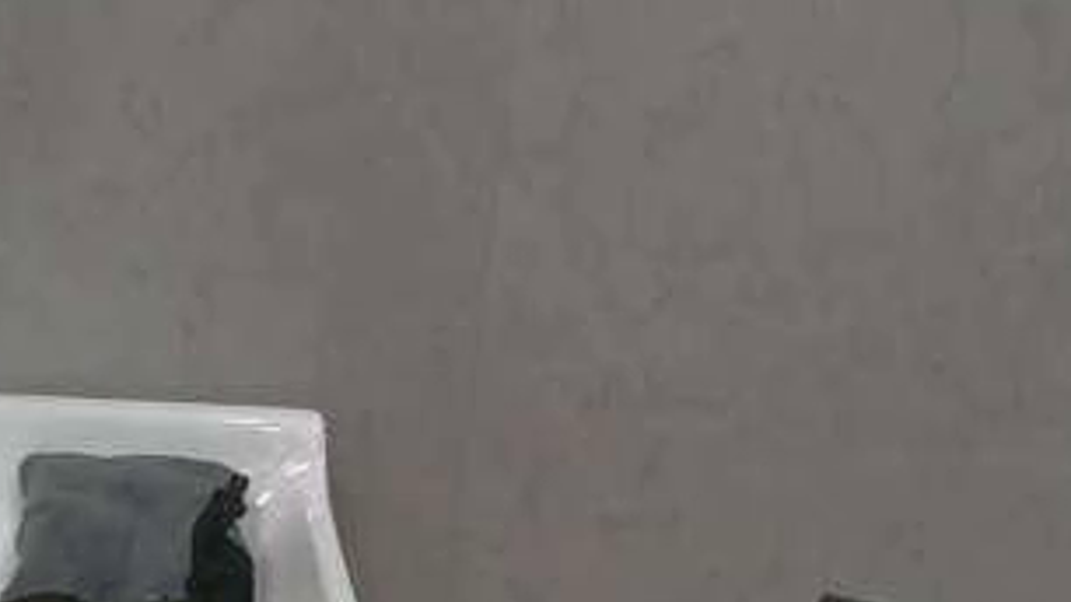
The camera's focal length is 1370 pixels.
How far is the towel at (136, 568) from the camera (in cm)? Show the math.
True size ≈ 10.1 cm
Opposite edges: (14, 559), (252, 577)
Size in the image = √((252 − 14)² + (577 − 559)²) = 239 px
Distance from the camera = focal length × true size ÷ size in the image = 1370 × 10.1 ÷ 239 = 57.9 cm
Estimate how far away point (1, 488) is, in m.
0.675
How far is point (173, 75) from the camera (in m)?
0.692
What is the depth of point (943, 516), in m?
0.837
